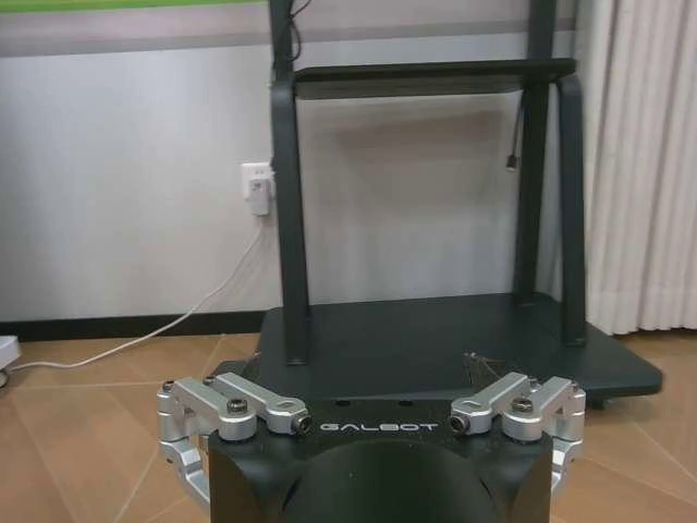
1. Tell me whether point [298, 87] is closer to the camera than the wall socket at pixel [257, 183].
yes
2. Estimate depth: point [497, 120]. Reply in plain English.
Its depth is about 98.8 centimeters.
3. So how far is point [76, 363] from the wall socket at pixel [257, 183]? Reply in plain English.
59.8 centimeters or so.
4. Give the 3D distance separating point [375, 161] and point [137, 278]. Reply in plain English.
Best guess: 66.4 centimeters.
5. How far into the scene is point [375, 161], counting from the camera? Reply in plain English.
Point [375, 161] sits about 100.8 centimeters away.
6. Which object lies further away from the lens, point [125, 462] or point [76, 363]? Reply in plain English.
Looks like point [76, 363].
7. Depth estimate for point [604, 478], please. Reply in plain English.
It's roughly 59.7 centimeters from the lens.
